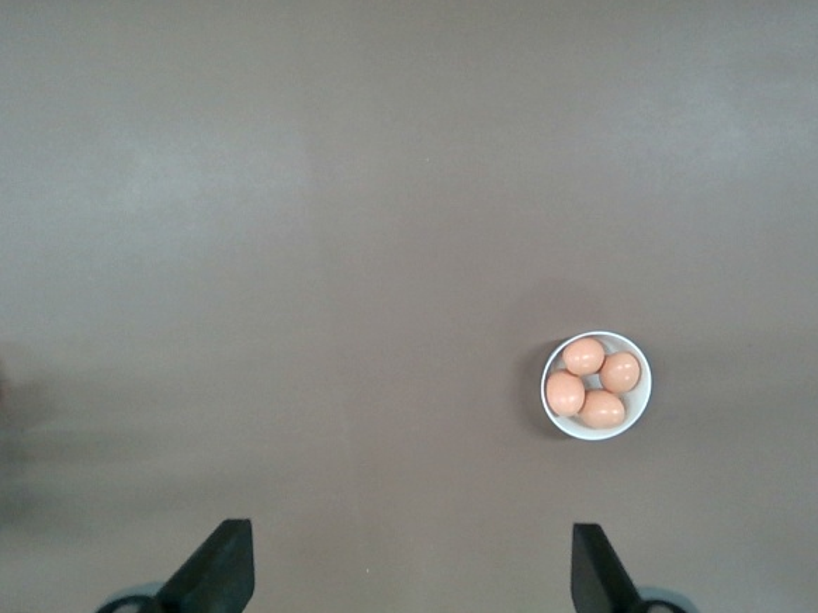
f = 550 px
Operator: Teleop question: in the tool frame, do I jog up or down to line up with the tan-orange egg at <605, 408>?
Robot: Down.
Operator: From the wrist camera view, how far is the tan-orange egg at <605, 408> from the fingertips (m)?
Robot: Roughly 0.439 m.
